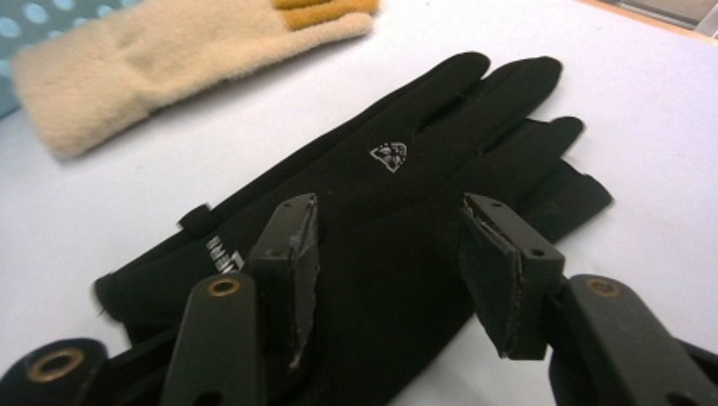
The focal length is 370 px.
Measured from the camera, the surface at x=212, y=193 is 16.7 cm away.
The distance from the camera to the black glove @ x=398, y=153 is 14.7 cm.
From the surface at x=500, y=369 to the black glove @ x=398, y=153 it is 8.5 cm.
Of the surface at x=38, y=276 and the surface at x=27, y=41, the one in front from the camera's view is the surface at x=38, y=276.
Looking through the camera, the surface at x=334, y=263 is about 11.3 cm away.
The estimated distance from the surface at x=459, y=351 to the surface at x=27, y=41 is 26.1 cm.
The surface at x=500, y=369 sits 12.1 cm from the camera.
